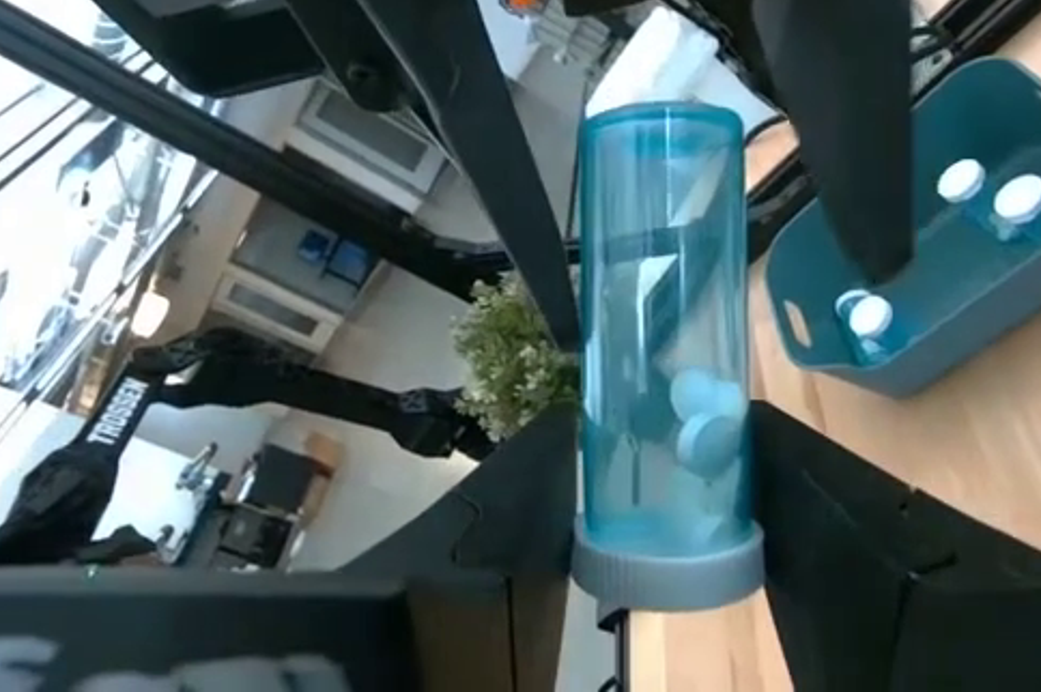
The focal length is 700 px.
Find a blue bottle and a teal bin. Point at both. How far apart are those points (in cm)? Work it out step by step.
Blue bottle: pixel (665, 531), depth ≈ 8.7 cm
Teal bin: pixel (977, 261), depth ≈ 45.2 cm
Difference in the image plane ≈ 25.3 cm
Depth difference = 45.2 − 8.7 = 36.5 cm
Straight-line distance = √(difference in the image plane² + depth difference²) = √(25.3² + 36.5²) = 44.4 cm
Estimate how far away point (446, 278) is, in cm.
69.7
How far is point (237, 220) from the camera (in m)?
5.06
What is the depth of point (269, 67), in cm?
15.0
